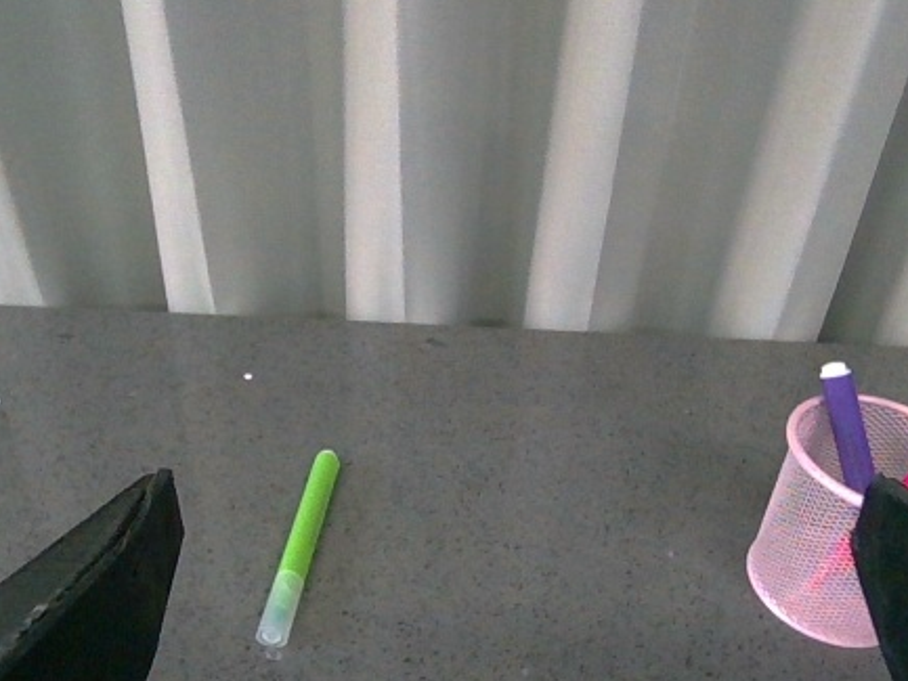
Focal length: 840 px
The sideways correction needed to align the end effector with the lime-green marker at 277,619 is 8.4 centimetres to the left.
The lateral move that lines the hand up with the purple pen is 18.9 centimetres to the right.
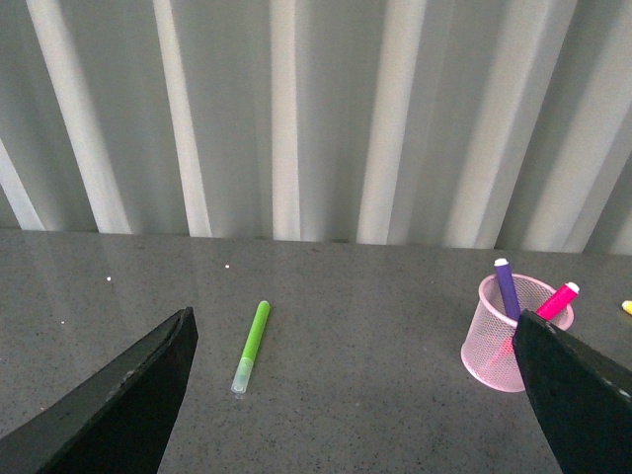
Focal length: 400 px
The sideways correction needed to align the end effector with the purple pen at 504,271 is 18.0 centimetres to the right.
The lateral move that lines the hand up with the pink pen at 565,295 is 22.8 centimetres to the right.
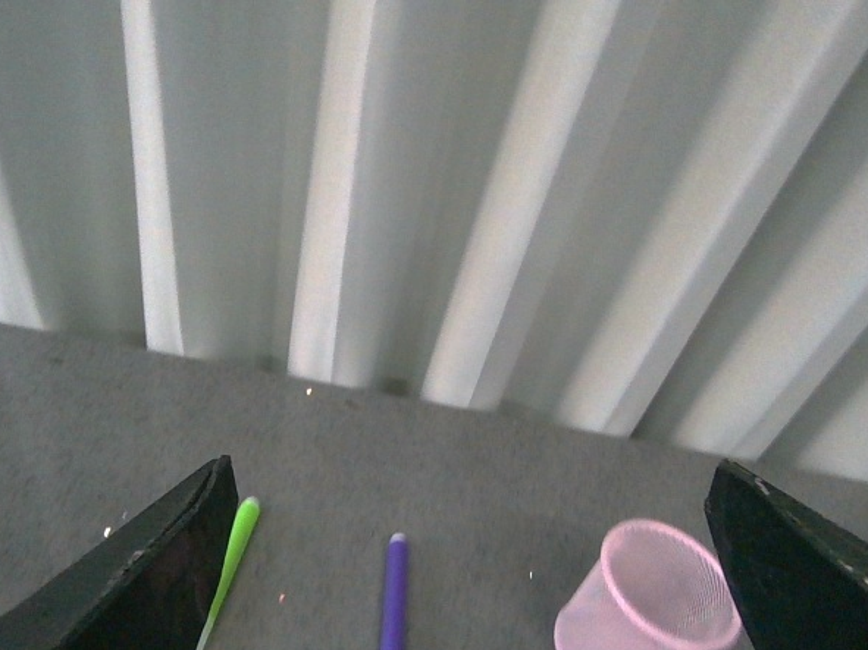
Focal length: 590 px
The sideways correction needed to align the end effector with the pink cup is 13.2 centimetres to the right.
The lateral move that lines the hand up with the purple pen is 1.9 centimetres to the left.
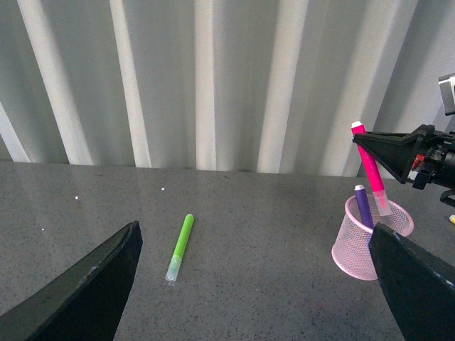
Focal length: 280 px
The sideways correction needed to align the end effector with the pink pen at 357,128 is 15.0 centimetres to the right.
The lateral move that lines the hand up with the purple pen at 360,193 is 18.7 centimetres to the right.
